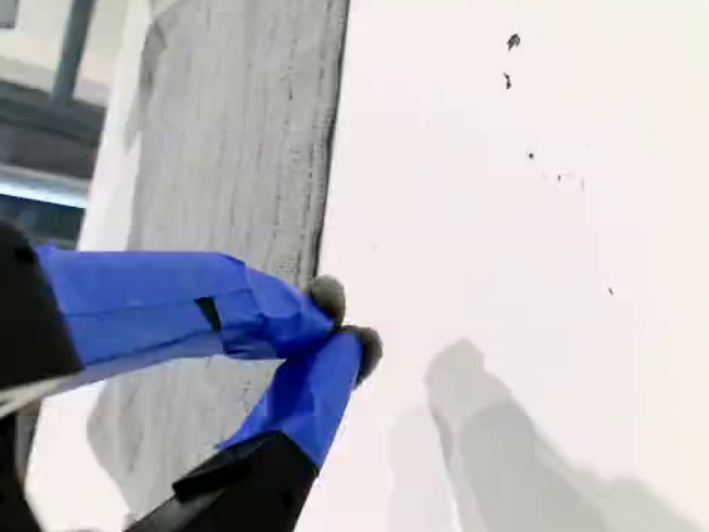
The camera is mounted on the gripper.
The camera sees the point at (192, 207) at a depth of 35.4 centimeters.
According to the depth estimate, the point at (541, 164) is 13.5 centimeters from the camera.
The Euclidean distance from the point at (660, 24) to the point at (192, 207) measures 27.6 centimeters.
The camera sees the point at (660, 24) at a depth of 11.3 centimeters.
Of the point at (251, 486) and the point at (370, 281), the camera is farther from the point at (370, 281).
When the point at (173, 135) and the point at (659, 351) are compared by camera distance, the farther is the point at (173, 135).
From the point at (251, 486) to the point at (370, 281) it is 10.0 centimeters.
